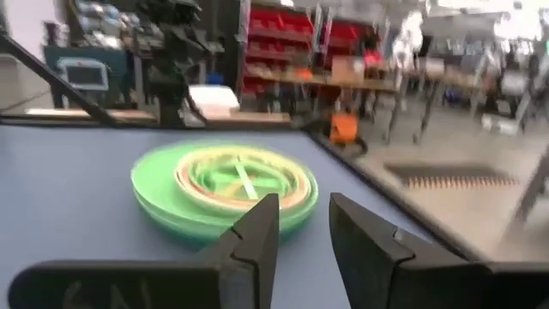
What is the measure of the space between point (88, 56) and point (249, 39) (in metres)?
2.223

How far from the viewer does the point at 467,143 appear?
14.217 ft

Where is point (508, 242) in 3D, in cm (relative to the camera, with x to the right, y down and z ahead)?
(171.6, 63.2, 202.4)

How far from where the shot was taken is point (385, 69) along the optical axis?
363.9 centimetres

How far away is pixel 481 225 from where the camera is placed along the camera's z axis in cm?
219.5

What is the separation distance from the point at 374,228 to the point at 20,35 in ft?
13.107

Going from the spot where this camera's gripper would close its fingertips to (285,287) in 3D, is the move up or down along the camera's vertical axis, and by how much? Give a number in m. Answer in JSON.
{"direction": "down", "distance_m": 0.118}

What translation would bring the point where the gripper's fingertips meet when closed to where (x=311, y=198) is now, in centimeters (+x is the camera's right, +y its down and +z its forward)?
(3.7, 3.7, 25.6)

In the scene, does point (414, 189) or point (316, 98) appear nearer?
point (414, 189)

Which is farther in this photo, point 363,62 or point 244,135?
point 363,62

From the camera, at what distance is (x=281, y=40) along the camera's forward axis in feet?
13.091

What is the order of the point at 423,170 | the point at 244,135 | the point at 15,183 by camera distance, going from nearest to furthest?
the point at 15,183 < the point at 244,135 < the point at 423,170

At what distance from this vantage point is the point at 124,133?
0.639 m

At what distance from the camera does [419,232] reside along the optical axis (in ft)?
1.362

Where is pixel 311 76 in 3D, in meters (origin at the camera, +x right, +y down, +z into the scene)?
(0.426, -0.926, 3.225)

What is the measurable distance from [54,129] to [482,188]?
3487mm

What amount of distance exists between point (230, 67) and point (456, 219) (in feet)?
10.694

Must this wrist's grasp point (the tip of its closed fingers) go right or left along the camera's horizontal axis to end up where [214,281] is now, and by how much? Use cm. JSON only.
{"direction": "left", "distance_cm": 1.8}

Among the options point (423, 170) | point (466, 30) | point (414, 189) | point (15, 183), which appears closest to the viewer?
point (15, 183)

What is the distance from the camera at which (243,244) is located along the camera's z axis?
6.5 centimetres

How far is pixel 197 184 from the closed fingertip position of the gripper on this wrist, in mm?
279

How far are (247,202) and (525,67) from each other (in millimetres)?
6530

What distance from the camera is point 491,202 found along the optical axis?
2574 millimetres

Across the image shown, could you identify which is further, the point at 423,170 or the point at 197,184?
the point at 423,170

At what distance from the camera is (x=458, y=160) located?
11.576ft

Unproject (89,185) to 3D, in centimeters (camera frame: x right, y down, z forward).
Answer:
(-28.3, 4.4, 42.0)

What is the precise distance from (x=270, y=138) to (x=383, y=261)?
680mm
